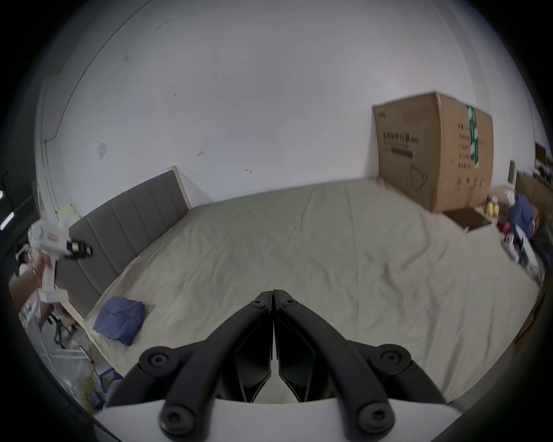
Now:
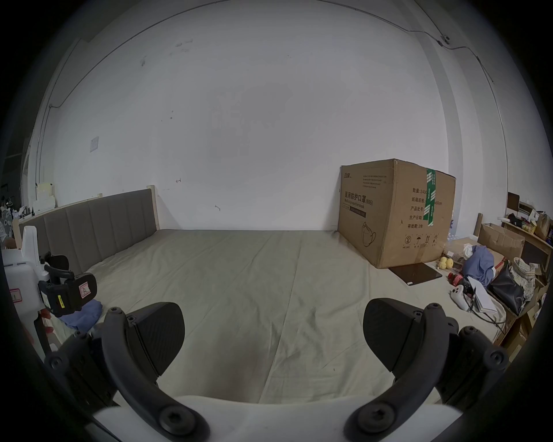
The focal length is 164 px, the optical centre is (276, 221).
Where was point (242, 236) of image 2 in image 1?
[281, 195]
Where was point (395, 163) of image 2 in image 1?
[437, 96]
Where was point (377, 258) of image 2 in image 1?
[431, 201]
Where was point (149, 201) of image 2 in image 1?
[173, 183]
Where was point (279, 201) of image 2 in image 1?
[314, 151]
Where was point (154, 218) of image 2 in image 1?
[183, 198]
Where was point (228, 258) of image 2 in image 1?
[274, 220]
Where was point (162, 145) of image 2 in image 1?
[172, 124]
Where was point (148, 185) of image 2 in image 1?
[169, 167]
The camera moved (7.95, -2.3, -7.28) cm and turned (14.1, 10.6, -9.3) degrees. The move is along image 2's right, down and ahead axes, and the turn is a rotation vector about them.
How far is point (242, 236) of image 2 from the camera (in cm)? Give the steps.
Same point in image 1: (281, 195)
Lens distortion: small
Corrected for the turn = (281, 195) rotated by (-14.1, -10.6, 9.3) degrees = (251, 234)
Disparity in x = 251 - 242 = 9 px, too small to triangulate
Depth ≈ 105.4 cm
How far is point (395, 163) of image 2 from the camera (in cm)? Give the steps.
Same point in image 1: (437, 96)
Lens distortion: too large to triangulate
Depth ≈ 53.0 cm
